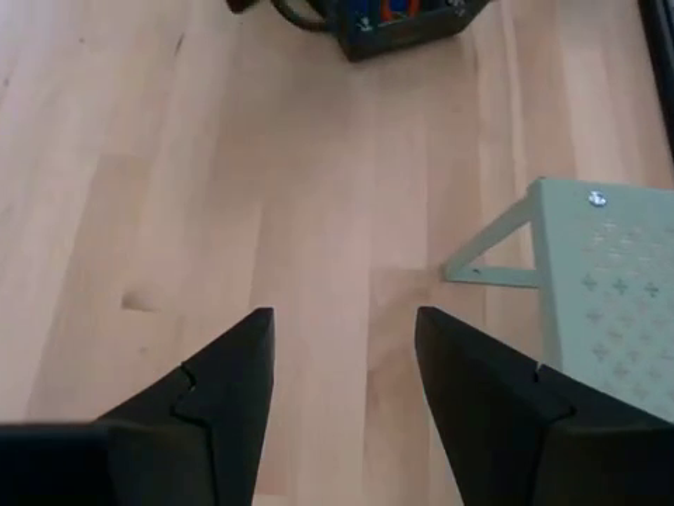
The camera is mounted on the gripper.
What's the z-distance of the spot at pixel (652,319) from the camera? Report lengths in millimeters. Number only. 220
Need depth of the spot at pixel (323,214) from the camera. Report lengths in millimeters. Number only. 381
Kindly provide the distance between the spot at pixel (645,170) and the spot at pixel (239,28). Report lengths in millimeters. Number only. 407
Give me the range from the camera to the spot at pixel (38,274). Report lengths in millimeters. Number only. 330
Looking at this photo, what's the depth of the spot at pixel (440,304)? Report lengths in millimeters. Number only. 369
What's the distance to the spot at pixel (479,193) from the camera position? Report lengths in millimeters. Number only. 409
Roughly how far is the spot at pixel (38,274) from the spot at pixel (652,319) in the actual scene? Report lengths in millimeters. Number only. 388
